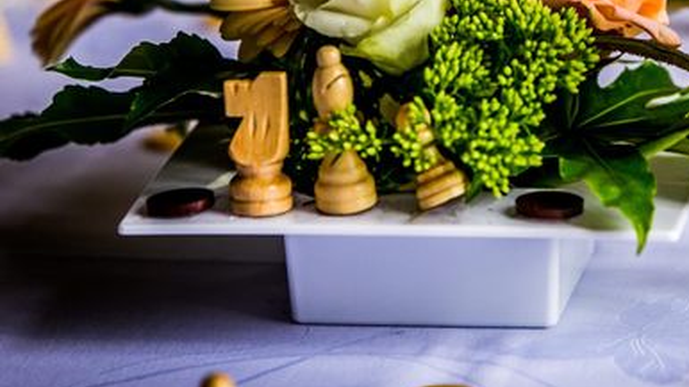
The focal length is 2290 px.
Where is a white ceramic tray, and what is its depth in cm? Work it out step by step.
Pixel: (420, 247)
Edge pixels: (120, 230), (677, 236)
Apparent size = √((677 - 120)² + (236 - 230)²) = 557 px
Actual size ≈ 19.4 cm
Distance from the camera = focal length × actual size / apparent size = 2290 × 19.4 / 557 = 79.8 cm
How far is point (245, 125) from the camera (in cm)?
78.4
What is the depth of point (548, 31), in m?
0.769
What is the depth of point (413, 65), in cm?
78.4
